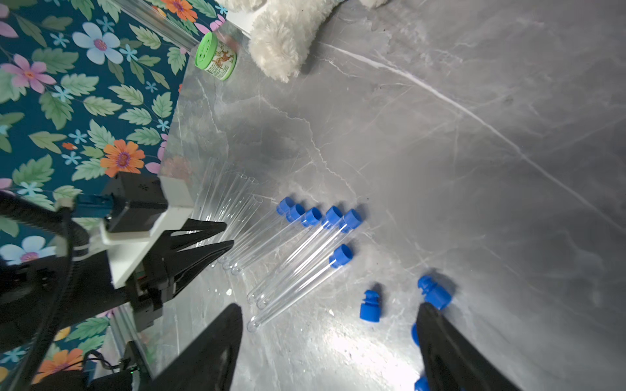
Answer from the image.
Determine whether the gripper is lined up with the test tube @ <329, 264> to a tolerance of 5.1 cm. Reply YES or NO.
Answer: NO
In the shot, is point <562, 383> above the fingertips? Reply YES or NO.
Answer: NO
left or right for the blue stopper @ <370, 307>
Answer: right
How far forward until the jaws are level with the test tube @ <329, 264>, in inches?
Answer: 3.9 in
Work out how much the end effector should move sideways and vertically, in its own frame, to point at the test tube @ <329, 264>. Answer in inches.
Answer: right by 0.2 in, down by 2.7 in
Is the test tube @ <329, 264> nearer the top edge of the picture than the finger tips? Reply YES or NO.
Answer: YES
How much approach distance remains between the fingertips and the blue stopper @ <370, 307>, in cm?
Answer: 5.2 cm
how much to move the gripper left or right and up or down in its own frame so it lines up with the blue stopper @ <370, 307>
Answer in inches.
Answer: right by 1.4 in, down by 2.5 in
